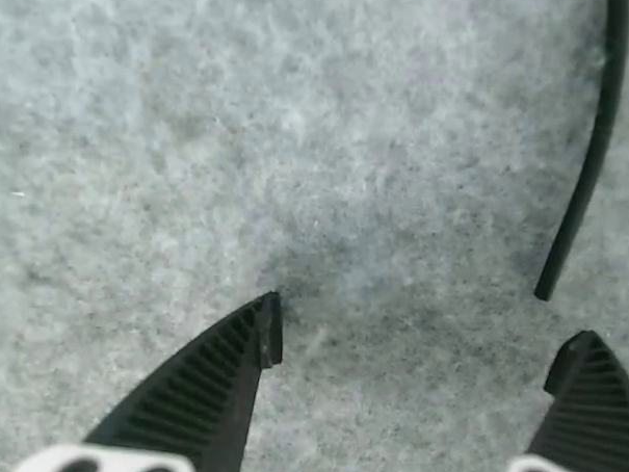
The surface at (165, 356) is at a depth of 126 mm.
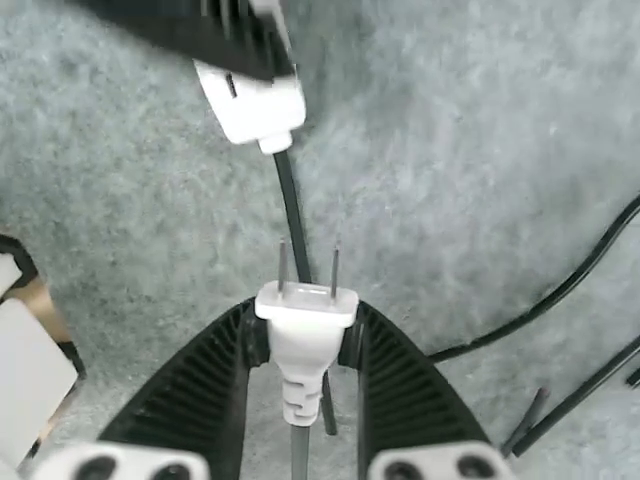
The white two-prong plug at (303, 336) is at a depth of 119 mm.
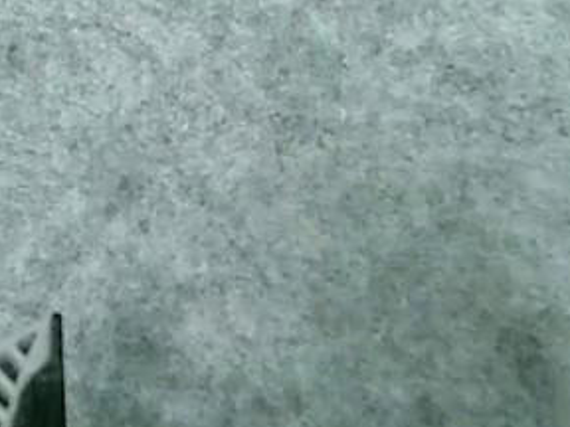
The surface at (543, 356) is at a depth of 176 mm.
